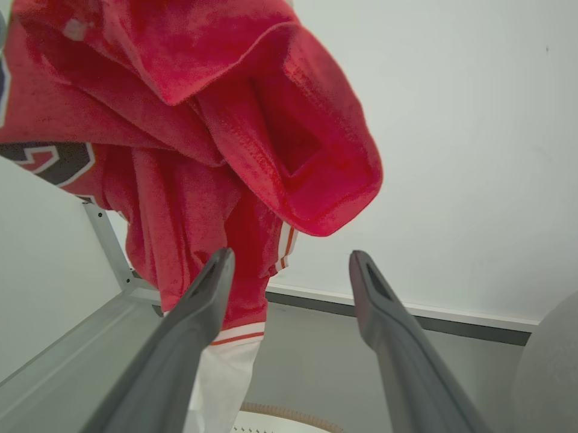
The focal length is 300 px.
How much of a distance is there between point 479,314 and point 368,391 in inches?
12.56

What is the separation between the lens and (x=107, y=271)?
87.4 centimetres

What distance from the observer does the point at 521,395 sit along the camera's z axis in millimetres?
376

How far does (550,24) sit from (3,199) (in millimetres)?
1085

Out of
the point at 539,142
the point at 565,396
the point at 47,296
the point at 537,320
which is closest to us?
the point at 565,396

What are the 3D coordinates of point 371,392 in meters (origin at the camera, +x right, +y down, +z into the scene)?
(0.176, 0.376, 0.591)

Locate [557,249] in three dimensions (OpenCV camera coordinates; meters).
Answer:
(0.520, 0.063, 0.540)

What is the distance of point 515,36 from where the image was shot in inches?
17.91

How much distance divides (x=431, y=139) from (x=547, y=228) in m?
0.277

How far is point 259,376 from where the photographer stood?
2.185 ft

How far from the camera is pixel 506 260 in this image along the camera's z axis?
586 mm

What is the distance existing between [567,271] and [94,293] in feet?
3.816

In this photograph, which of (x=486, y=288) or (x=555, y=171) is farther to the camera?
(x=486, y=288)

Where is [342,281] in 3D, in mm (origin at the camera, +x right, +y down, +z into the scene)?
(143, 176, 775)

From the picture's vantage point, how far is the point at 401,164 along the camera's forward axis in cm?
59.8

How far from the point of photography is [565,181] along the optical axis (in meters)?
0.496

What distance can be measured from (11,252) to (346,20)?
86.6 centimetres

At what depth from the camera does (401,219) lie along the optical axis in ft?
2.107

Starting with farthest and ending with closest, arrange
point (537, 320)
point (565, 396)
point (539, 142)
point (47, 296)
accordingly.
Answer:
point (47, 296) → point (537, 320) → point (539, 142) → point (565, 396)

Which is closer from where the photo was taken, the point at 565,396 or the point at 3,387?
the point at 565,396

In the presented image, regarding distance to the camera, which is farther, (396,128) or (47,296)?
(47,296)

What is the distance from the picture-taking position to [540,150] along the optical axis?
49.4 centimetres

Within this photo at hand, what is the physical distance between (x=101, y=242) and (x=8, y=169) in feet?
0.923
